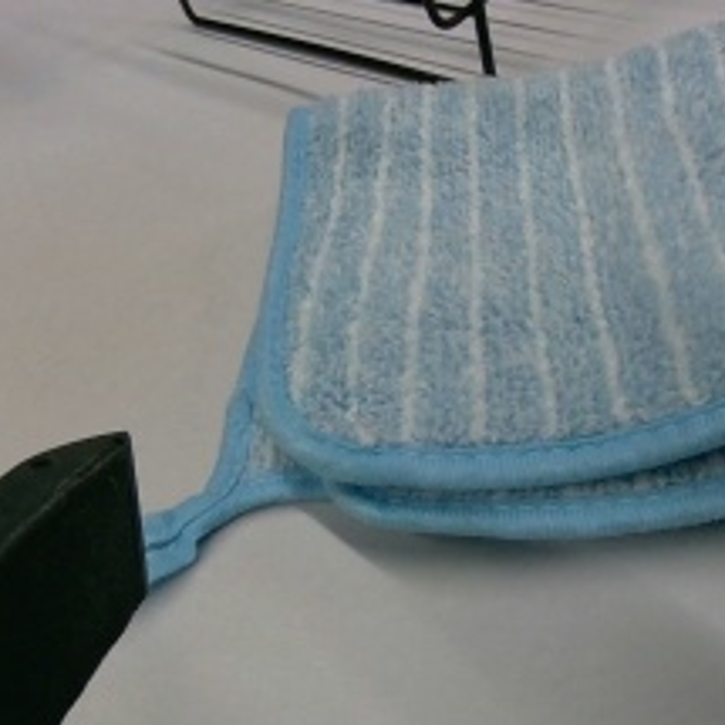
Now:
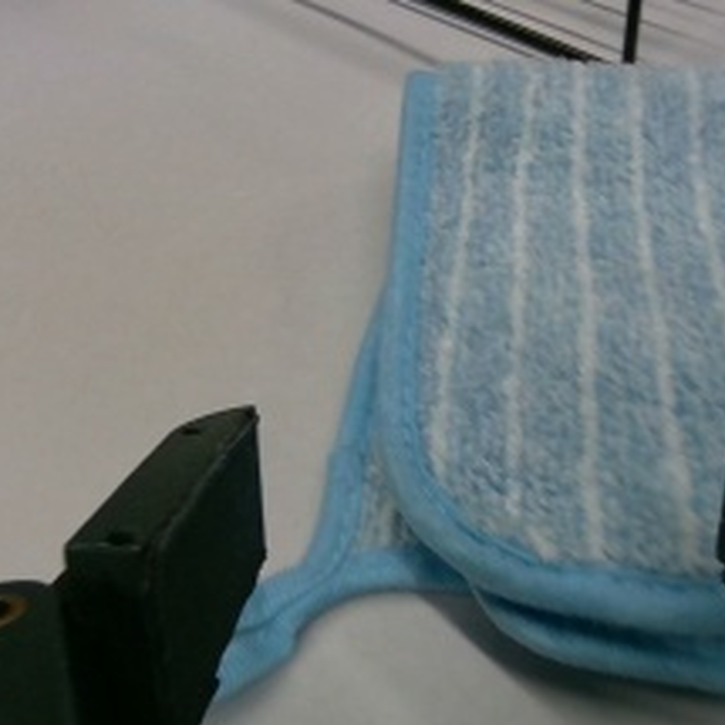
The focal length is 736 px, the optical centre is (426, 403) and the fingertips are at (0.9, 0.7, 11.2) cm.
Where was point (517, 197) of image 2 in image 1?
[377, 193]
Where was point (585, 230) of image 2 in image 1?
[428, 211]
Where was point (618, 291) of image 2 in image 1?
[448, 251]
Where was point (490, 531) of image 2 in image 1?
[327, 431]
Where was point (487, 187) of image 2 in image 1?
[353, 188]
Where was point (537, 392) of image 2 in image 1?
[373, 331]
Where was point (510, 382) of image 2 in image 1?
[353, 326]
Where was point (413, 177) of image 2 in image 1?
[292, 187]
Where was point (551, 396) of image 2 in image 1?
[383, 331]
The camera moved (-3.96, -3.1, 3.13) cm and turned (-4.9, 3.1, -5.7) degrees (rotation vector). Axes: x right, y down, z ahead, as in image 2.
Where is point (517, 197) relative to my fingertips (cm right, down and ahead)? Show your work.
Same point in image 1: (377, 193)
Lens distortion: small
With the camera's turn undone = (377, 193) rotated by (4.9, -3.1, 5.7) degrees = (360, 116)
Disparity in x = 360 - 517 = -157 px
Pixels from centre = 360 - 426 = -66 px
Depth = (focal length · move right - pixels from centre · move ahead) / disparity = (736 · (-3.96) - (-66) · 3.13) / (-157) = (-2914.56 - (-206.58)) / (-157) = -2707.98 / (-157) = 17.2 cm
Right of the camera = (x - centre x) · depth / focal length = (517 - 426) · 17.2 / 736 = 2.1 cm
Down from the camera = (y - centre y) · depth / focal length = (197 - 403) · 17.2 / 736 = -4.8 cm
From the fingertips = (right, down, depth) - fingertips = (2.1, -4.8, 17.2) - (0.9, 0.7, 11.2) = (1.2, -5.5, 6.0) cm
Would the fingertips close on that exact spot? no
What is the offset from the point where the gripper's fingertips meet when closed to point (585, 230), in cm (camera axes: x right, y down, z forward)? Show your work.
Same point in image 1: (428, 211)
Lens distortion: small
With the camera's turn undone = (428, 211) rotated by (4.9, -3.1, 5.7) degrees = (410, 141)
Disparity in x = 410 - 585 = -175 px
Pixels from centre = 410 - 426 = -16 px
Depth = (focal length · move right - pixels from centre · move ahead) / disparity = (736 · (-3.96) - (-16) · 3.13) / (-175) = (-2914.56 - (-50.08)) / (-175) = -2864.48 / (-175) = 16.4 cm
Right of the camera = (x - centre x) · depth / focal length = (585 - 426) · 16.4 / 736 = 3.5 cm
Down from the camera = (y - centre y) · depth / focal length = (230 - 403) · 16.4 / 736 = -3.9 cm
From the fingertips = (right, down, depth) - fingertips = (3.5, -3.9, 16.4) - (0.9, 0.7, 11.2) = (2.6, -4.6, 5.2) cm
Would the fingertips close on that exact spot? no
